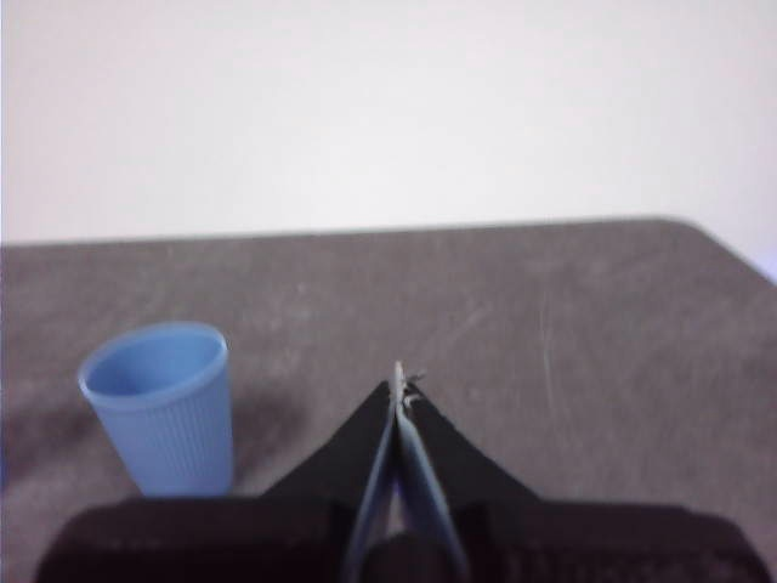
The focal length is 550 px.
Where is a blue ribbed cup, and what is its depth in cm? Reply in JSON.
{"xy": [154, 383], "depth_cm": 37.9}
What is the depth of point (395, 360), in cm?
50.6
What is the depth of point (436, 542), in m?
0.084
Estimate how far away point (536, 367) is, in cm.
48.8
